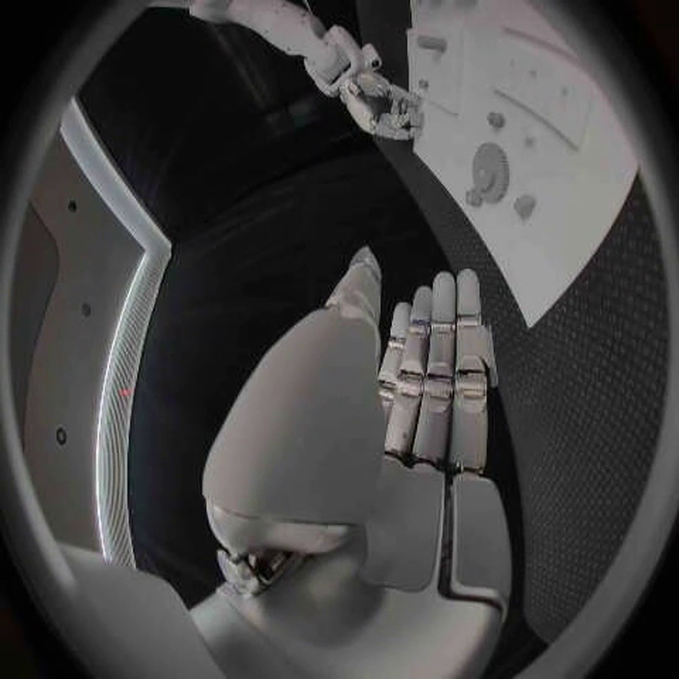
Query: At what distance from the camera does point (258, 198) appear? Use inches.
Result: 49.4 in
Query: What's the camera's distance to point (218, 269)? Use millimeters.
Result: 1013 mm
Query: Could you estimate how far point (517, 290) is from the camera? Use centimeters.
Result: 18.8 cm
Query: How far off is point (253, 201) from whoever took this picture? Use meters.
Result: 1.253 m
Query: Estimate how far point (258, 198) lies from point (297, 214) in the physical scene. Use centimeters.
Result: 50.4 cm
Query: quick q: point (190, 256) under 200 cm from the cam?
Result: yes
